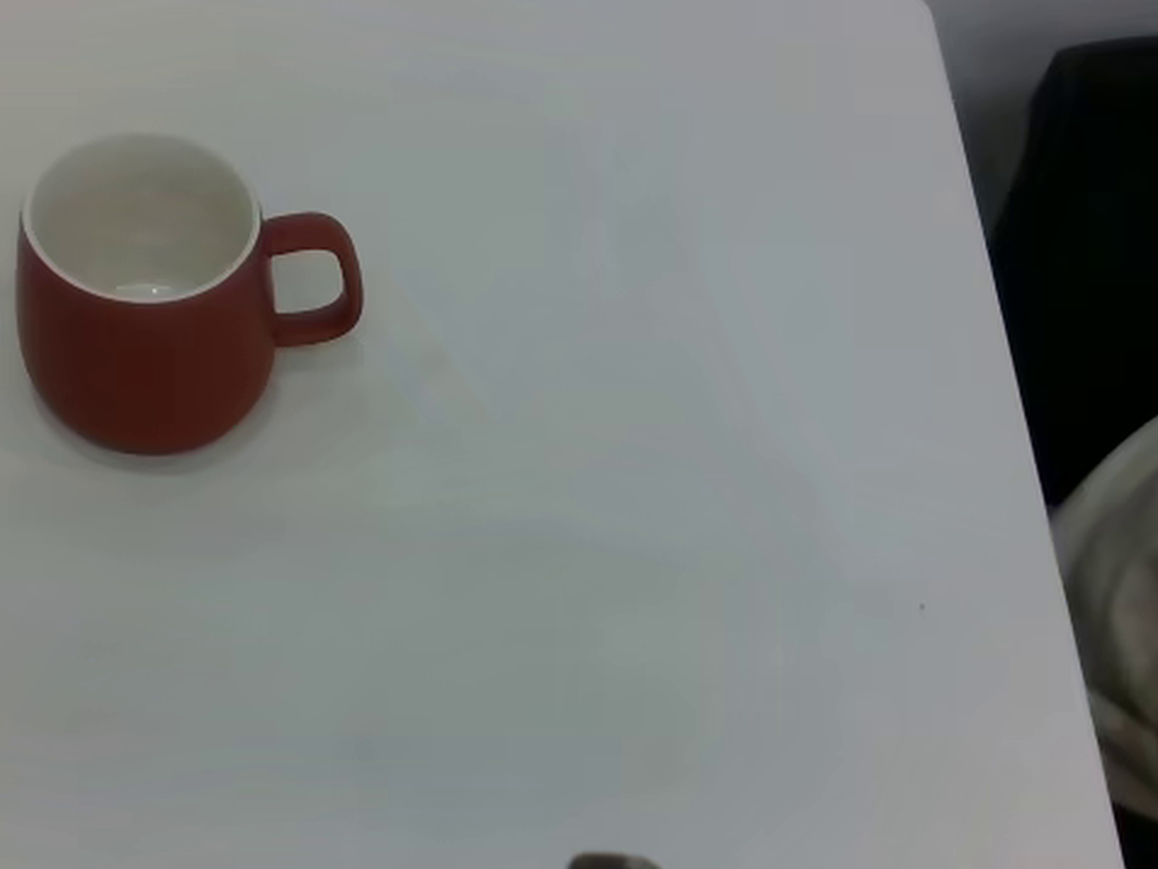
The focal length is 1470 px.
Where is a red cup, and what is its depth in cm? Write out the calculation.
Location: (154, 328)
Endpoints: (92, 440), (239, 174)
Apparent span = sqrt((239 - 92)^2 + (440 - 174)^2) = 304 px
Real span: about 11.1 cm
Distance from the camera = focal length * real span / apparent span = 1470 * 11.1 / 304 = 53.7 cm
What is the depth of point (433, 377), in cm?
57.4
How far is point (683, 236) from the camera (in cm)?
62.1
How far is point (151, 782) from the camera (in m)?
0.484
